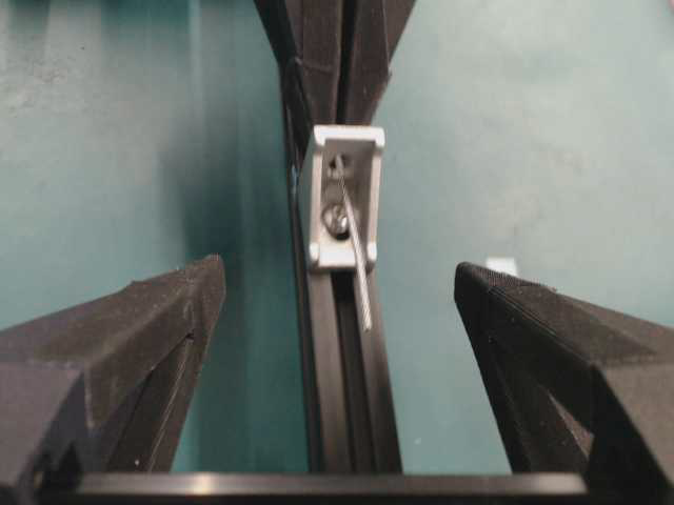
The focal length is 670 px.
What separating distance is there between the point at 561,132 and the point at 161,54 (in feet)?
0.545

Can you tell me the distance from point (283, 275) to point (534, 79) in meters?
0.154

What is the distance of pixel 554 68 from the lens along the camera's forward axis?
30.1 centimetres

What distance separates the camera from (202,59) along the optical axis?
0.262m

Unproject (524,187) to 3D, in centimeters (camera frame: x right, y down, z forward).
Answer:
(7.8, -2.3, 26.1)

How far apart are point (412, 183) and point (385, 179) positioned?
0.010 m

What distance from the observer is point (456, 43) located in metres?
0.297

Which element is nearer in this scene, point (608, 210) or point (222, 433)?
point (222, 433)

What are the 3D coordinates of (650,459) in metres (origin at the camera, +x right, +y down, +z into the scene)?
(0.038, 0.025, 0.079)

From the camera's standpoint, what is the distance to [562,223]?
0.837 feet

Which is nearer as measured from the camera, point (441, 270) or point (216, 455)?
point (216, 455)

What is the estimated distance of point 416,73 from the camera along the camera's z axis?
0.927ft

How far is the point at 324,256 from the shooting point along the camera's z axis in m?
0.180

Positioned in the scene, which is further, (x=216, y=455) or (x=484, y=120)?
(x=484, y=120)

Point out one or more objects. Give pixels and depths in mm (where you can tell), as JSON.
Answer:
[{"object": "fitting", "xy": [347, 201], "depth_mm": 187}, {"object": "wire", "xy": [358, 264]}]

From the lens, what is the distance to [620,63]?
0.311 m

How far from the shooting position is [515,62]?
0.298 meters

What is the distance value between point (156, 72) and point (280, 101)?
48 millimetres
